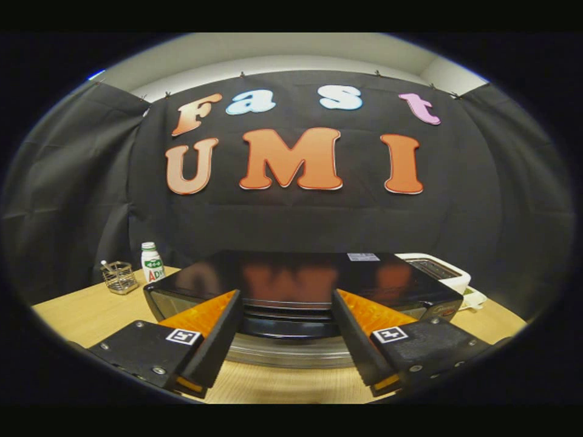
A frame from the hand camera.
Input: Depth comparison between the toaster oven located at 300,282 and the surface at 354,113: which is farther?
Output: The surface at 354,113
Input: how far is the surface at 303,198 from the toaster oven located at 300,282 in real life
Answer in inches. A rough figure will do.
Output: About 21 in
Input: Which is farther away in this picture, the surface at 262,284 or the surface at 303,198?
Output: The surface at 303,198
Input: Length of the straight line joining the surface at 262,284 and the surface at 416,221, in inches? A rough figure will do.
Output: About 27 in
Input: Which of these is closer to the viewer: the surface at 353,286 or the surface at 418,334?
Output: The surface at 418,334
Input: For this image, is the surface at 416,221 less than 50 in away from the camera?
Output: Yep
Input: For this image, determine the depth of the surface at 320,151. Answer in inches. A rough figure will do.
Output: About 27 in
